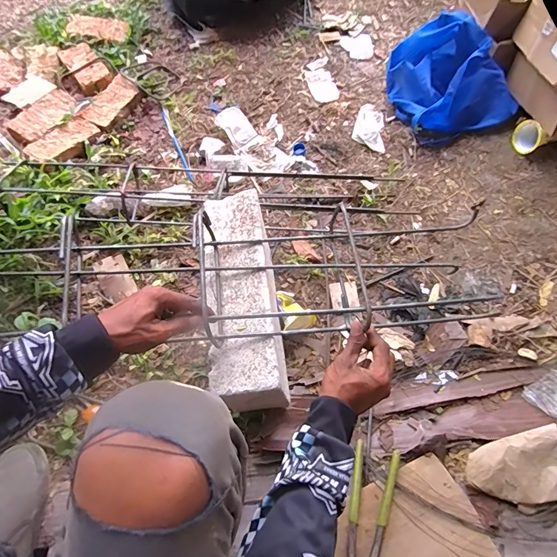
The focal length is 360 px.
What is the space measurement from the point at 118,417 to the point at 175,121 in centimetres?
86.6

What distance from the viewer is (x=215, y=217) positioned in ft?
2.01

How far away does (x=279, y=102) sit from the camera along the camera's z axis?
97.7 centimetres

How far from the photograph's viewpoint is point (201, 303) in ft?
1.45

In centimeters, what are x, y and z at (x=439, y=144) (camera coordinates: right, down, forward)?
(40.3, -33.4, 90.7)

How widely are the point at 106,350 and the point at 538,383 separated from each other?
0.73m

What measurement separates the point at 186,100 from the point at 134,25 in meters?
0.33

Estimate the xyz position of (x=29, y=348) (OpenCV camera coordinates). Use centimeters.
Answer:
(-24.1, 6.8, 34.1)

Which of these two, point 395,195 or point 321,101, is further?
point 321,101

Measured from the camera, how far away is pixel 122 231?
2.600ft

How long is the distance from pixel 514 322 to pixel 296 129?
67.8cm

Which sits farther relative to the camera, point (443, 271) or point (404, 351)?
point (443, 271)

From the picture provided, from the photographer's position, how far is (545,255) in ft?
2.54

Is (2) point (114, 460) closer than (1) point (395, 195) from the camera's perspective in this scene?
Yes

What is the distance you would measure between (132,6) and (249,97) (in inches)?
20.13

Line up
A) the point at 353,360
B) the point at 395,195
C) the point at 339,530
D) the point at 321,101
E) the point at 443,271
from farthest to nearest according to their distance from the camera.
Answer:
the point at 321,101
the point at 395,195
the point at 443,271
the point at 339,530
the point at 353,360

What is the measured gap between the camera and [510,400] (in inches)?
25.65

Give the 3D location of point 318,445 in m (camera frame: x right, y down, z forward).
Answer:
(0.046, 0.192, 0.408)

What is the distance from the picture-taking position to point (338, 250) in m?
0.80

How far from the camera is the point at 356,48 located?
105.0 cm

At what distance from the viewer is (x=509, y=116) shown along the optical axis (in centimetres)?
88.9

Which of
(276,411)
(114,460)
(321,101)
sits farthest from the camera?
(321,101)

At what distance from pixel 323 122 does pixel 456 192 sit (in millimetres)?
378
